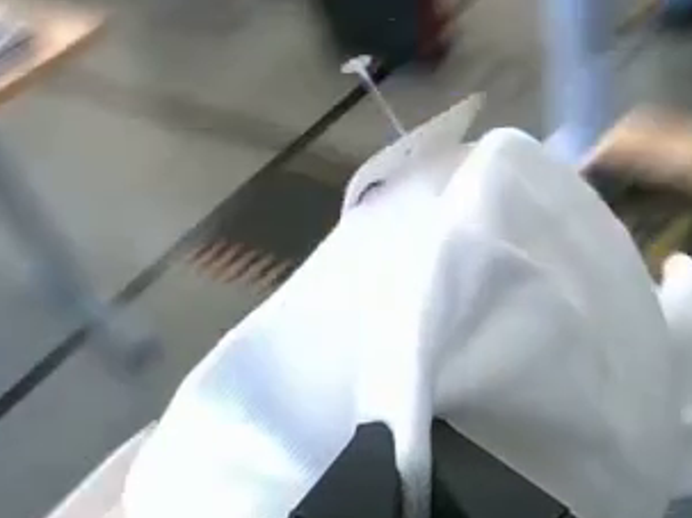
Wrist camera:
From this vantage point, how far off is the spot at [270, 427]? 5.1 inches
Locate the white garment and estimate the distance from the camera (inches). [396, 416], 4.1 inches
